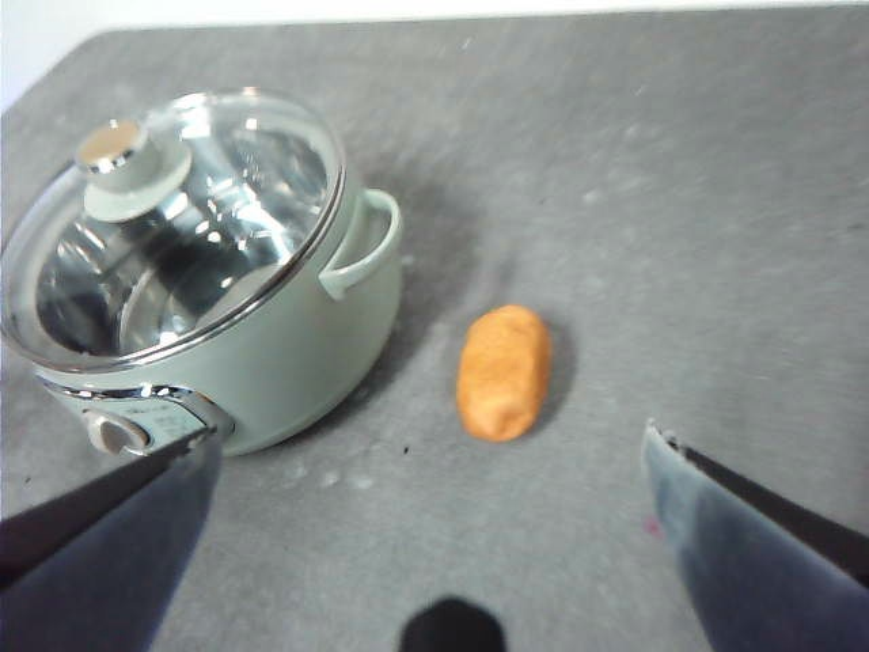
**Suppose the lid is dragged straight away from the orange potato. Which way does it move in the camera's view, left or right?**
left

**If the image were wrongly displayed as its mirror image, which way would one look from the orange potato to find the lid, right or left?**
right

